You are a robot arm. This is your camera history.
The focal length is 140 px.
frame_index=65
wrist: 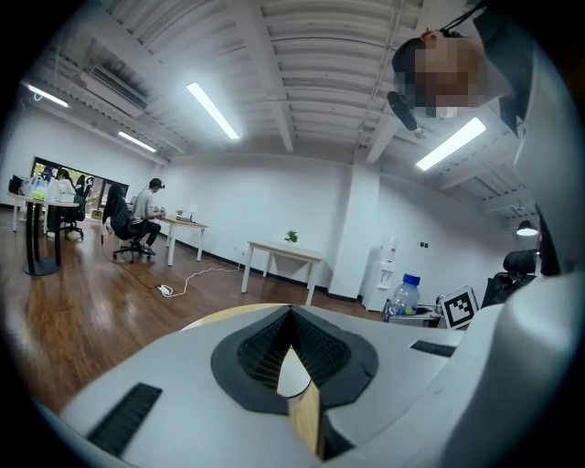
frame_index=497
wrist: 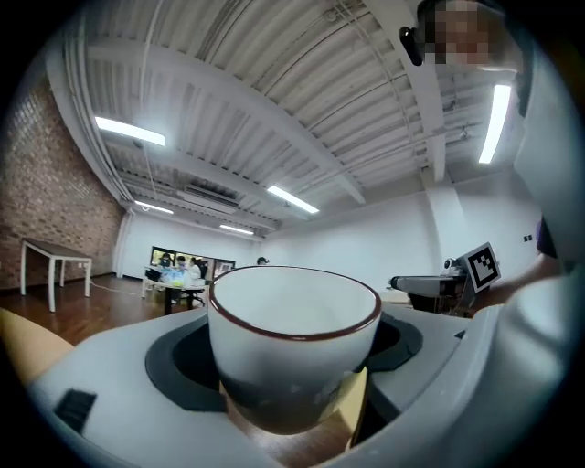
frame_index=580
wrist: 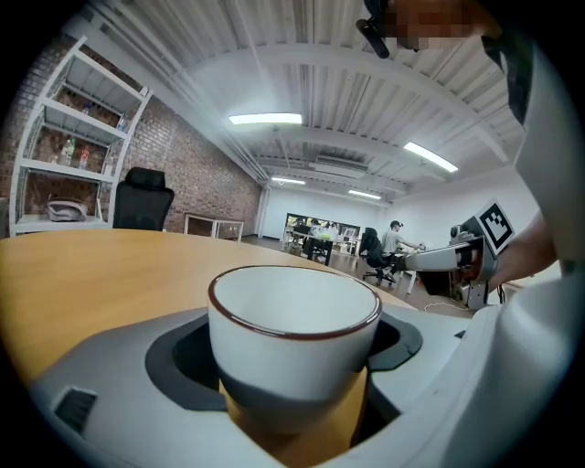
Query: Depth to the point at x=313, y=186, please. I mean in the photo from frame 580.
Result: Around 4.97m
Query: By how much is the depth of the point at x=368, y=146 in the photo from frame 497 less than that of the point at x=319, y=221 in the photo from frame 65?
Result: 0.88m
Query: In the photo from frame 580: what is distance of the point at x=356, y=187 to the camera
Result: Around 4.76m
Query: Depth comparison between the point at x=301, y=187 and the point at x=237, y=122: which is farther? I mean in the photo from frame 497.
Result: The point at x=301, y=187
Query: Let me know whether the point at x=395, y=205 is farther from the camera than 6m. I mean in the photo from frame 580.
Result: No
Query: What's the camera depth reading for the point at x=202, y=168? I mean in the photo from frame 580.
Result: Around 2.50m
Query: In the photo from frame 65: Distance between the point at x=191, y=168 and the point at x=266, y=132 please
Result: Around 2.43m
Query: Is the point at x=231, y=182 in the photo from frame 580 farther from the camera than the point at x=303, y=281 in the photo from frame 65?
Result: Yes
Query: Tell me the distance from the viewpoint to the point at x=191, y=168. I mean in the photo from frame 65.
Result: Around 3.18m
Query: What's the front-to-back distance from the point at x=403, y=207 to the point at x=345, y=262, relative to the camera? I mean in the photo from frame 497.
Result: Around 0.75m
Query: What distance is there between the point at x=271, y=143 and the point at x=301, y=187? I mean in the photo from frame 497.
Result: Around 1.28m
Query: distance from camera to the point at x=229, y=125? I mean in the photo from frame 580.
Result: Around 2.22m
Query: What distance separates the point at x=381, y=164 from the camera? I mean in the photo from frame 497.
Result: Around 2.03m
